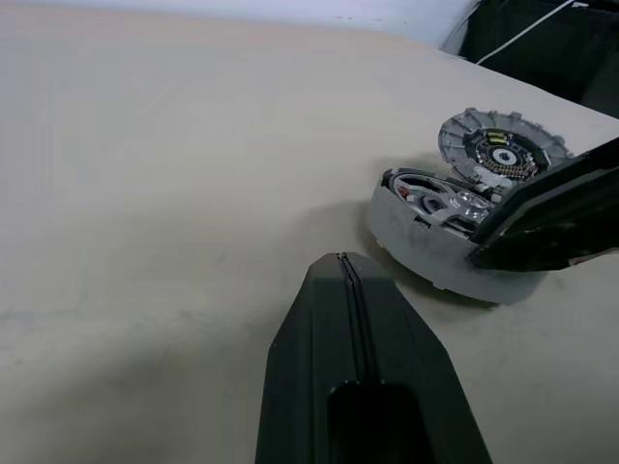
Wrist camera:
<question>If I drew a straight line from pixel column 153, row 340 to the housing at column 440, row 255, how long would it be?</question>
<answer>11.9 centimeters.</answer>
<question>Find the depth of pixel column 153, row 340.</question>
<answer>13.5 centimeters.</answer>
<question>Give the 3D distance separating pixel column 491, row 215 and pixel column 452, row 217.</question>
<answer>2.0 centimeters.</answer>
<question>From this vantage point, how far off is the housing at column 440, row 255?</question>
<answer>16.3 centimeters.</answer>
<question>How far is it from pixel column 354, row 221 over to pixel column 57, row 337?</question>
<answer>15.1 centimeters.</answer>
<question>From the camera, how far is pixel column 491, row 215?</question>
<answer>15.5 centimeters.</answer>
